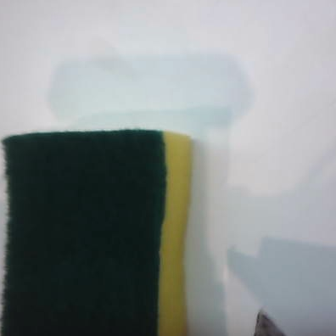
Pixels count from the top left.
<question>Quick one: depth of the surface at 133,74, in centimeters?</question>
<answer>17.2 centimeters</answer>
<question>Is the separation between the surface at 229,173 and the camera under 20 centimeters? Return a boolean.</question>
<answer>true</answer>
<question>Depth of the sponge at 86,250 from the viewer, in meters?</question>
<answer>0.145 meters</answer>
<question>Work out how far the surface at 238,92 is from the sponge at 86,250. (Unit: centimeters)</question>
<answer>8.5 centimeters</answer>
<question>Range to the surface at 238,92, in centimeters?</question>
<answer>15.3 centimeters</answer>
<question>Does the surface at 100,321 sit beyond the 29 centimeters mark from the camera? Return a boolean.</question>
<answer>false</answer>
